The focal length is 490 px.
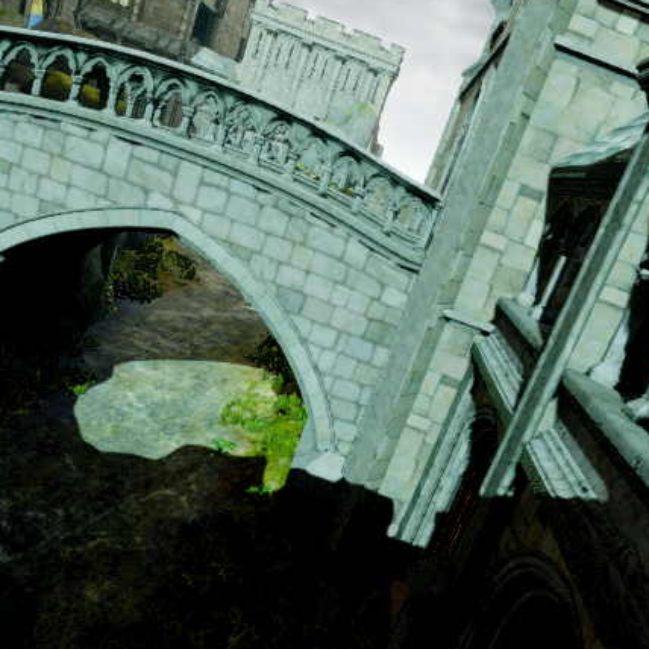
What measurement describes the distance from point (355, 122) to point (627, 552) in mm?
43432

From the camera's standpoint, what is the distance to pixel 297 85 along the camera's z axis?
141 ft

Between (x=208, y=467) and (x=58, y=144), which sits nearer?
(x=58, y=144)

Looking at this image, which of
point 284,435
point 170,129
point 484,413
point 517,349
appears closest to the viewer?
point 517,349

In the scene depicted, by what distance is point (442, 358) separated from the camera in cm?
878

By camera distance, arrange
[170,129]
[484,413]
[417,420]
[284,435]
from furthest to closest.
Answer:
[284,435] > [170,129] > [417,420] > [484,413]

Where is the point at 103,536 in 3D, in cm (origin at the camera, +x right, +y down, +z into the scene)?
(-393, 377, 979)

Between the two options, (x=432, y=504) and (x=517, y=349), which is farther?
(x=432, y=504)

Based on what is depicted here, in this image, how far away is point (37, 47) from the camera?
864cm

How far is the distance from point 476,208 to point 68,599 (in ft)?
29.5

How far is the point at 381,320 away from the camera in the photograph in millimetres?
9012

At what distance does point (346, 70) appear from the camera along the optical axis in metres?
42.2

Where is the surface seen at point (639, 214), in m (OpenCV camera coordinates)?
(3.17, -1.10, 4.48)

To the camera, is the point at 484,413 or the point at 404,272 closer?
the point at 484,413

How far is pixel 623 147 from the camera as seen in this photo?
564 cm

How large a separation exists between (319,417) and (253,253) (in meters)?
3.40

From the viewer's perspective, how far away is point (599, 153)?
616 cm

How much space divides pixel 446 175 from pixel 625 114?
4436 mm

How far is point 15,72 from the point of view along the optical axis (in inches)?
565

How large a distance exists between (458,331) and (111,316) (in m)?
12.8

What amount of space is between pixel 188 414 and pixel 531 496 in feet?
32.7

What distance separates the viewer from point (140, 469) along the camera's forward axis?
448 inches

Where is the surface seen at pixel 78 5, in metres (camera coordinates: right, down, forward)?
(-17.67, -23.11, 34.77)
